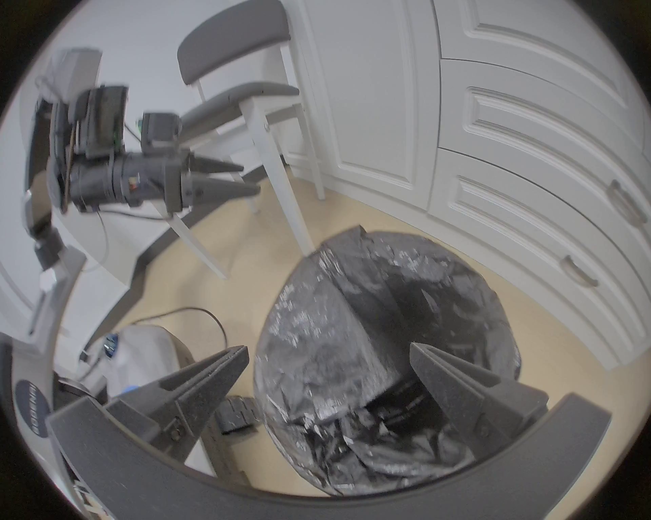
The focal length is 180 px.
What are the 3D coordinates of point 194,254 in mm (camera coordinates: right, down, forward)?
(-613, -28, 708)

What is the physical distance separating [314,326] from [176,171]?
18.3 centimetres

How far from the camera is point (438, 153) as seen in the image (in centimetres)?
30.6

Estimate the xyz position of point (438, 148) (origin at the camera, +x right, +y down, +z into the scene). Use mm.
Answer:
(243, -241, 297)

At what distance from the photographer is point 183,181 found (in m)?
0.117

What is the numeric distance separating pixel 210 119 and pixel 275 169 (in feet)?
0.434

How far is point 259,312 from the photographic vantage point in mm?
452

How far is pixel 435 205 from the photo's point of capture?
40.0 cm

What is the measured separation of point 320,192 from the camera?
0.707 metres

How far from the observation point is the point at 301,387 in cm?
12.6

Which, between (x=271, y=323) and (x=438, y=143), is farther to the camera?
(x=438, y=143)

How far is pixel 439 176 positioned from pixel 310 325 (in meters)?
0.421

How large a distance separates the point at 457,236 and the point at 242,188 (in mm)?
499

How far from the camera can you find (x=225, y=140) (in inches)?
8.94

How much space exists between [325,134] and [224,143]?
42.5cm

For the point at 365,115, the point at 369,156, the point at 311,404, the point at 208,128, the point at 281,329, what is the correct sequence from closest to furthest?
the point at 311,404 < the point at 281,329 < the point at 208,128 < the point at 365,115 < the point at 369,156

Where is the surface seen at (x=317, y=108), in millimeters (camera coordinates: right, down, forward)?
(-27, -501, 469)

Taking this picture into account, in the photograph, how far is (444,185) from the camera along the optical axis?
1.132ft

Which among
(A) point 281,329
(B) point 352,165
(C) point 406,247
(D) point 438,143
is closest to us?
(A) point 281,329

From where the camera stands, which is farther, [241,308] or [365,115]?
[241,308]

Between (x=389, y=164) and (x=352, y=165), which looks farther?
(x=352, y=165)

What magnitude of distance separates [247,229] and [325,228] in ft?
1.175

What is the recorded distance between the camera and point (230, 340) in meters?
0.415
